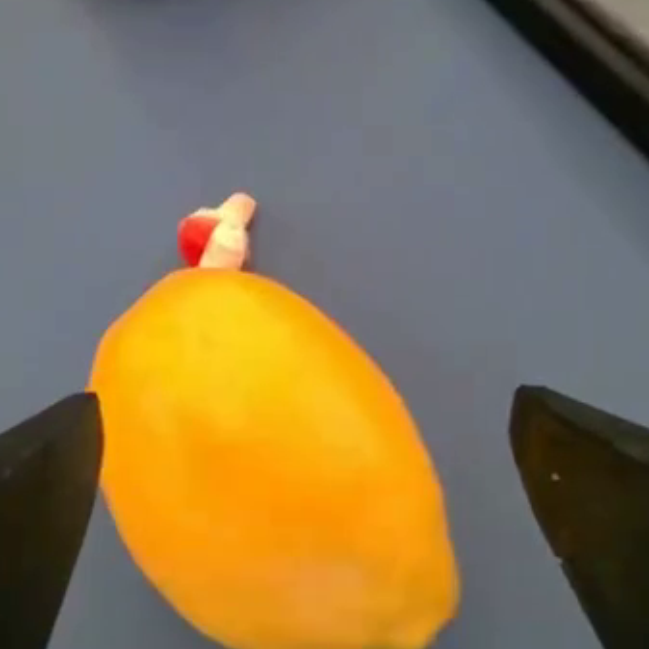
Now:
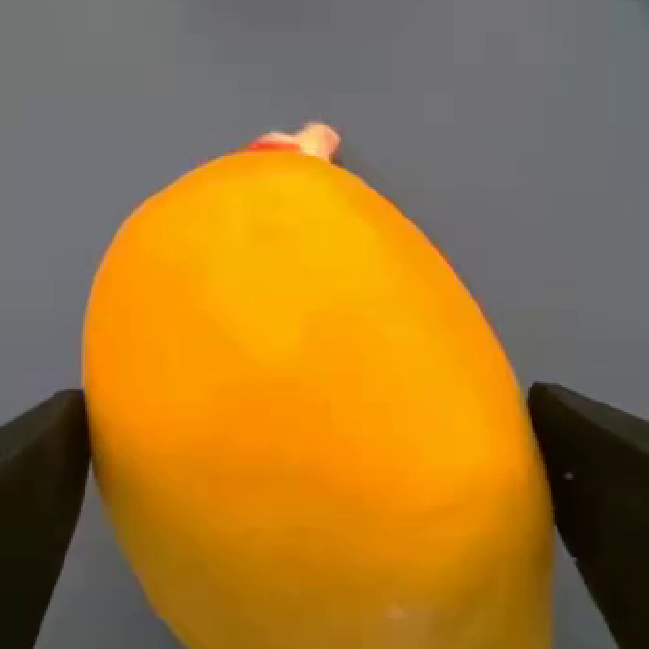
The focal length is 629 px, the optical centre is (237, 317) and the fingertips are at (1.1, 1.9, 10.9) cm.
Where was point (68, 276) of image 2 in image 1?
[61, 349]
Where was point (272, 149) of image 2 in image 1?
[204, 251]
